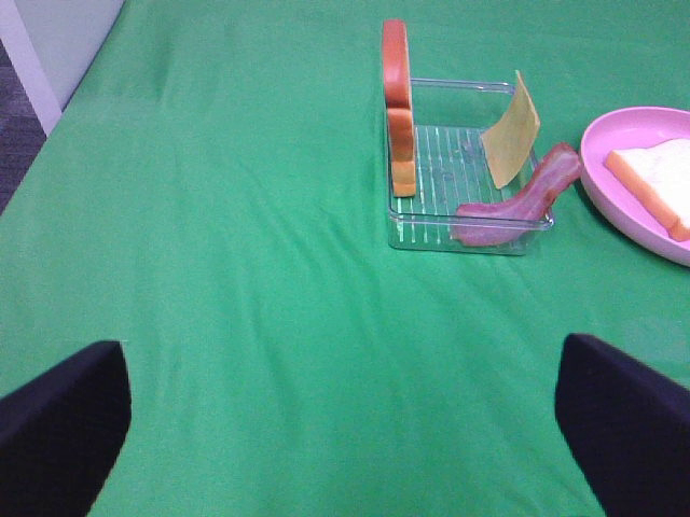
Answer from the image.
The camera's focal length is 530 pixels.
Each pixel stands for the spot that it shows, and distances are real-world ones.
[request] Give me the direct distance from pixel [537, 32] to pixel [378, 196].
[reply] ~38.6 cm
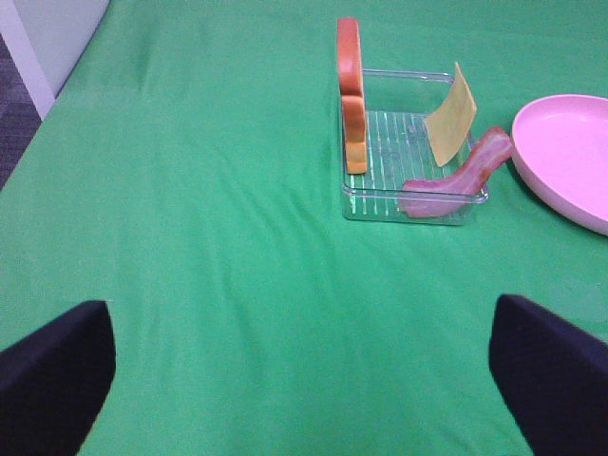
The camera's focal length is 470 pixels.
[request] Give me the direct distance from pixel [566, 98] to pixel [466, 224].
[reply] ~23.0 cm
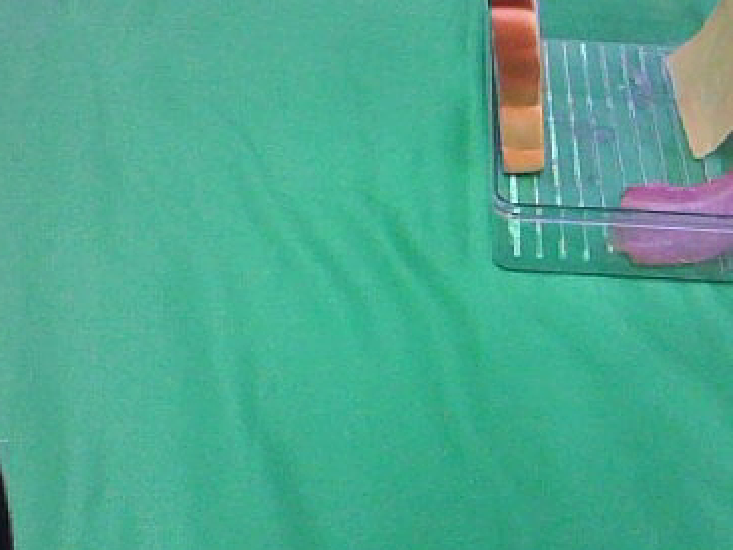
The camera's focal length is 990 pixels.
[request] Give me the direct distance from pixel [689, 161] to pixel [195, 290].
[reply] ~25.9 cm
